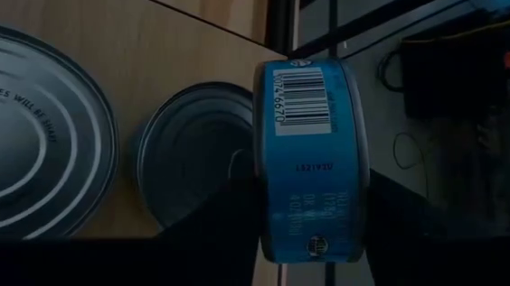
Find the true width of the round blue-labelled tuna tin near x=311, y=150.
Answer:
3.3 cm
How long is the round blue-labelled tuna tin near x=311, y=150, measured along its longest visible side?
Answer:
6.5 cm
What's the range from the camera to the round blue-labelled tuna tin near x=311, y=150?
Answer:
8.6 cm
